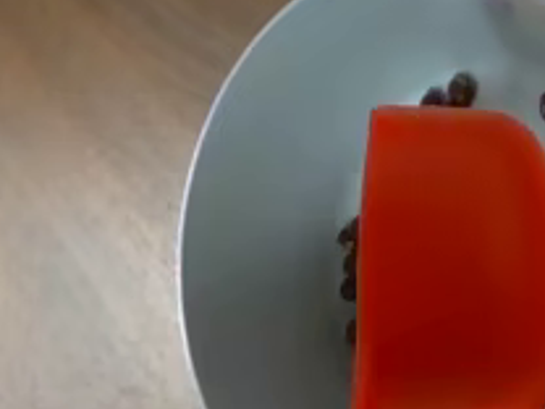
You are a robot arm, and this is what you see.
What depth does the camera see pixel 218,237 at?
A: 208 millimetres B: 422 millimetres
A
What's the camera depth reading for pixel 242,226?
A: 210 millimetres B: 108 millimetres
A
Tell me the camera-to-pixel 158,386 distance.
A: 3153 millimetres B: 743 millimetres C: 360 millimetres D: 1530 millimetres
C
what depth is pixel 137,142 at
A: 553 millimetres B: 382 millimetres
B
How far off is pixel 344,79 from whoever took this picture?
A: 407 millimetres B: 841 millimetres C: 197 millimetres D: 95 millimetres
C
